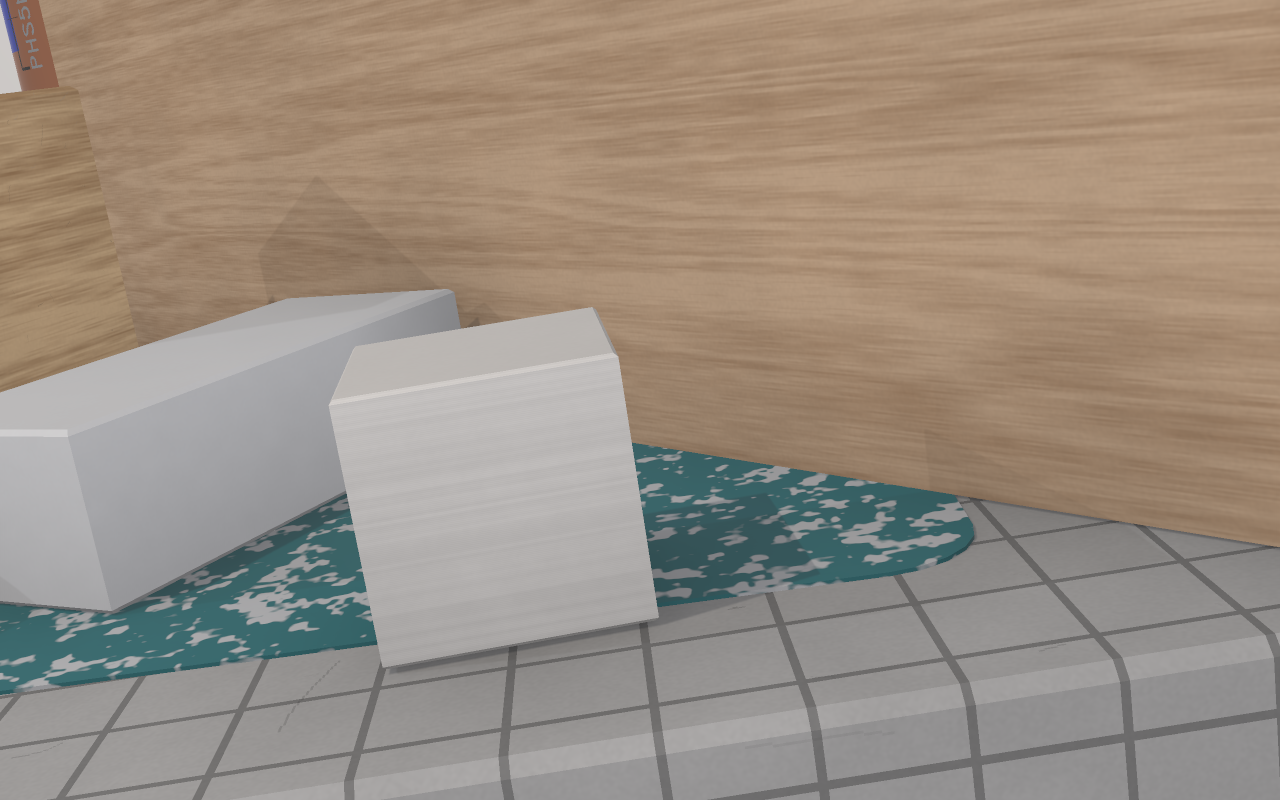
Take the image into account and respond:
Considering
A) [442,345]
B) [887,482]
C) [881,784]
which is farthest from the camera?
[887,482]

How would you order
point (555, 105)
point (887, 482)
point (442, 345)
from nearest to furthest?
point (442, 345) → point (887, 482) → point (555, 105)

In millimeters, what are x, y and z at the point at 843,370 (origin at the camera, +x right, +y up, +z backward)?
(34, 5, -245)

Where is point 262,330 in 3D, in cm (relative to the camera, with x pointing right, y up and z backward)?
(-7.7, 1.4, -29.9)

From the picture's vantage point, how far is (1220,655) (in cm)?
17.1

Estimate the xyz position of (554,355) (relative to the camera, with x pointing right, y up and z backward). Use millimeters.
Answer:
(-11, 6, -197)

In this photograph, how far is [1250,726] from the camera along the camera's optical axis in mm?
172

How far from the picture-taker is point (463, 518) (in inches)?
7.68

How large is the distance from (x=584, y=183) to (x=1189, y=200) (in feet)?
0.406

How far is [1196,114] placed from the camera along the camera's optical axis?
0.187 m

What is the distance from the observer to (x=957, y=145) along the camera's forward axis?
0.216 meters

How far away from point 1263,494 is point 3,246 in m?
0.260

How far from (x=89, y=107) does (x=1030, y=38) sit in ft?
1.101

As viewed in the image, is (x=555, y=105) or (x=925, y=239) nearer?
(x=925, y=239)

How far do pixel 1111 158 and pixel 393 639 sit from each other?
0.383 ft

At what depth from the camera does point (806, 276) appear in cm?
24.5

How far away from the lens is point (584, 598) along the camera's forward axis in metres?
0.199

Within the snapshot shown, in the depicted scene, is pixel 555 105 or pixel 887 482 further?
pixel 555 105

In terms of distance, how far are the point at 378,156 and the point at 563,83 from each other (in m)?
0.072

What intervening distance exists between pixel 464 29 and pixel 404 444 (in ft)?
0.436

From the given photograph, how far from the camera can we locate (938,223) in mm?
222

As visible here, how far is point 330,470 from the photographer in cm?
28.3
